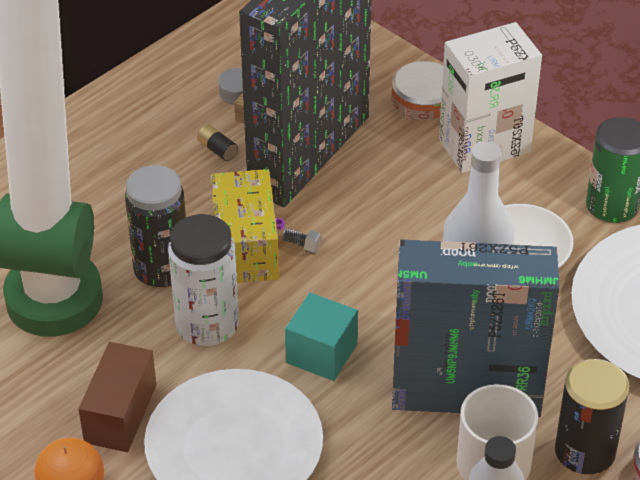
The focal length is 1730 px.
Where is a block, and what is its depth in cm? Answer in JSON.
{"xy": [117, 396], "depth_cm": 185.0}
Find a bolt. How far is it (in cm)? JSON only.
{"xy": [304, 239], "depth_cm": 207.0}
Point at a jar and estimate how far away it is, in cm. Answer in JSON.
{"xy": [153, 221], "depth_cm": 195.3}
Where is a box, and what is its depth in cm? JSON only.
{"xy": [302, 85], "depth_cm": 203.5}
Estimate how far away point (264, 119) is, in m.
2.043
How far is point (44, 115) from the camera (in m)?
1.818
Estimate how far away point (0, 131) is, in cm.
322.5
